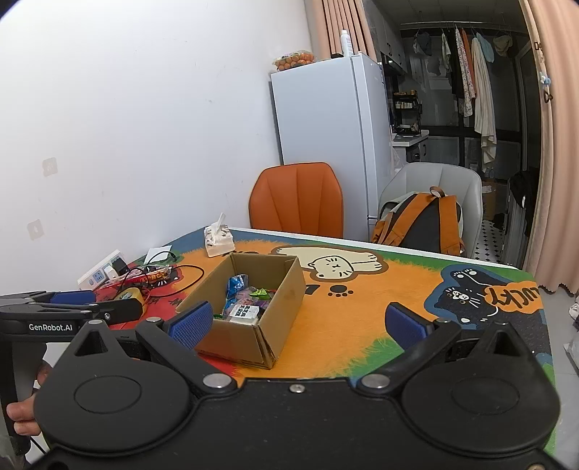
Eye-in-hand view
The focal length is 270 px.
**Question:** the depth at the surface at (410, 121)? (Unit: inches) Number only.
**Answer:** 112.3

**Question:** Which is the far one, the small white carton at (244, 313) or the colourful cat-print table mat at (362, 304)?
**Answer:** colourful cat-print table mat

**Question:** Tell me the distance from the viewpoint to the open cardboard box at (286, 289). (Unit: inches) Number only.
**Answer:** 17.6

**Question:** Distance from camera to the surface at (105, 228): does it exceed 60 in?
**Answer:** no

